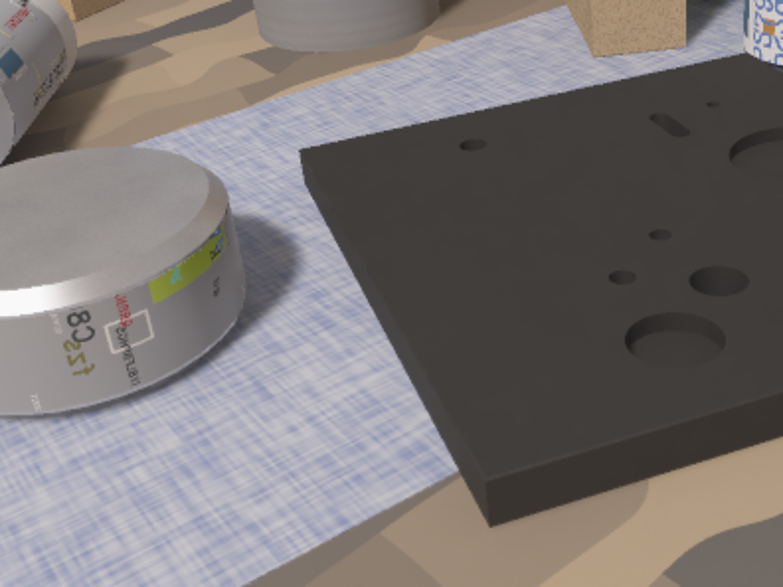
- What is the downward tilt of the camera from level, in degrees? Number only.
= 31
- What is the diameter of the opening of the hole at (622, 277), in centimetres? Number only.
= 0.7
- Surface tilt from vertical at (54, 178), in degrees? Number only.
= 90
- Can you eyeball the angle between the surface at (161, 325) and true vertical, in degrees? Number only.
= 0
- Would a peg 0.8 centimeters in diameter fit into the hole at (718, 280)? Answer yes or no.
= yes
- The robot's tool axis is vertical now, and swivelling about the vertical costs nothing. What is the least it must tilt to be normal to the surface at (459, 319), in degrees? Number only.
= 0
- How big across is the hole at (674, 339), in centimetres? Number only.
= 2.2
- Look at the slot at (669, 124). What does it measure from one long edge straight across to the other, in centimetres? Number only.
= 0.6
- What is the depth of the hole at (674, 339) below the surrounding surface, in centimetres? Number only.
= 0.5
